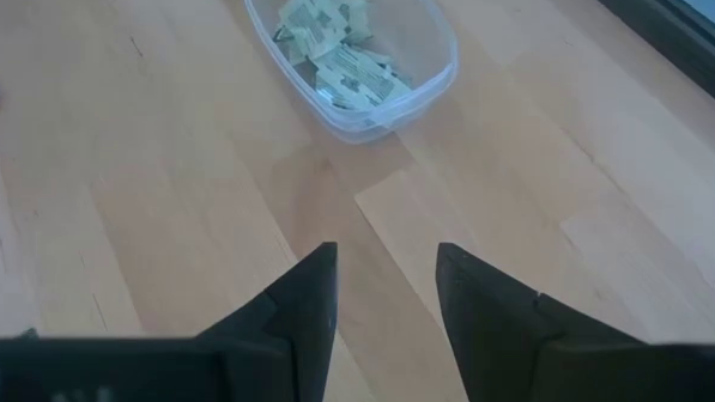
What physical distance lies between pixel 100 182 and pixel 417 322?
8.47 inches

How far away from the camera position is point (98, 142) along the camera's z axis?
0.839ft

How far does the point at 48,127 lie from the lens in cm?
26.0

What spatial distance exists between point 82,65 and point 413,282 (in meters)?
0.284

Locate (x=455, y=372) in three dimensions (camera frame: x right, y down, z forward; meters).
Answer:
(0.051, 0.089, 0.200)

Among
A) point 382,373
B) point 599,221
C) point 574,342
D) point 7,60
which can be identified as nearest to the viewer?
point 574,342

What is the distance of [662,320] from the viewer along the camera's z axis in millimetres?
208

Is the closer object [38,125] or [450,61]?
[450,61]

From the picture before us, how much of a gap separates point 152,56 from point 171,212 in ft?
0.420

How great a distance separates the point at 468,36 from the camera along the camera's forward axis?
286 millimetres

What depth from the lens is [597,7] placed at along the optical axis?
11.57 inches

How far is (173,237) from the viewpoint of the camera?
23.0cm

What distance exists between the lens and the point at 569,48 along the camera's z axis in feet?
0.919

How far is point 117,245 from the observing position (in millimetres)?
229

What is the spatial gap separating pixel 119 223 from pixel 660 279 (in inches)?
12.44

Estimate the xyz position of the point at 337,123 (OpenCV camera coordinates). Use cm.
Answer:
(-1.2, -4.5, 22.7)

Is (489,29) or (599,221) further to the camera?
(489,29)

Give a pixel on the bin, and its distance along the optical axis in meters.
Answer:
(351,56), 0.258 meters
